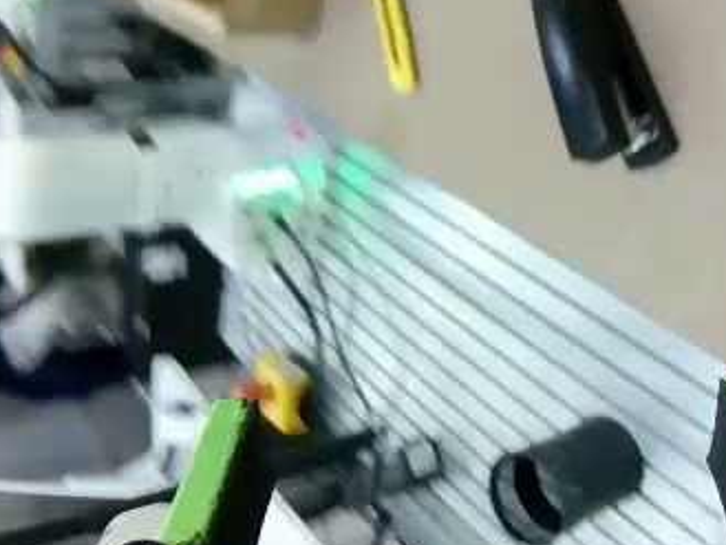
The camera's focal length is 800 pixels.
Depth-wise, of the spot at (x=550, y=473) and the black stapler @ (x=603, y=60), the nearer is the black stapler @ (x=603, y=60).
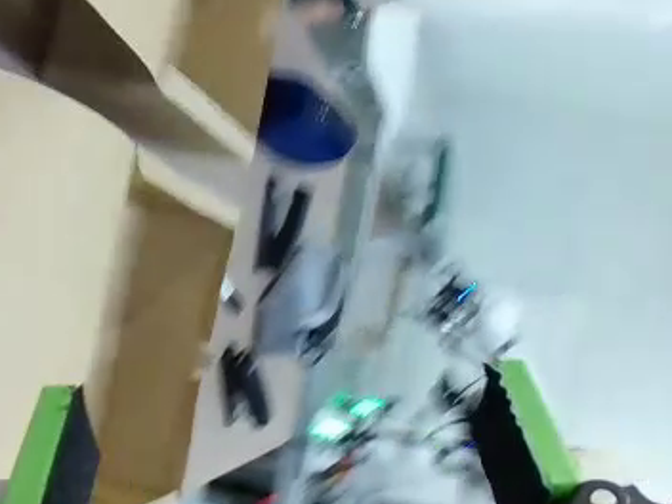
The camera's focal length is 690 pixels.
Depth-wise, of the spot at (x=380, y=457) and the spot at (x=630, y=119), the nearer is the spot at (x=380, y=457).
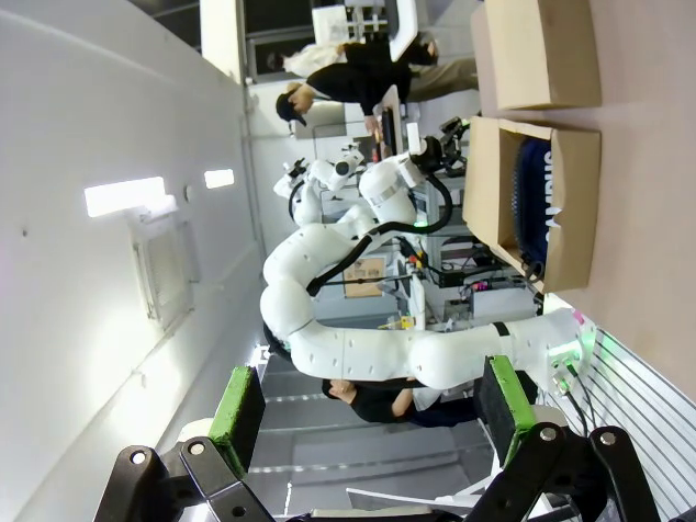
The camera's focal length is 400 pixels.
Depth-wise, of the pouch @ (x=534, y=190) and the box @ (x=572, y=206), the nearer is the box.
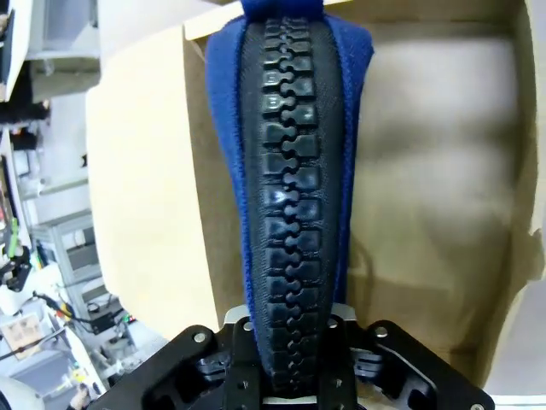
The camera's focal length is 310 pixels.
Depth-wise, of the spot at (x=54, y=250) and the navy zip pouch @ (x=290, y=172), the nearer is the navy zip pouch @ (x=290, y=172).
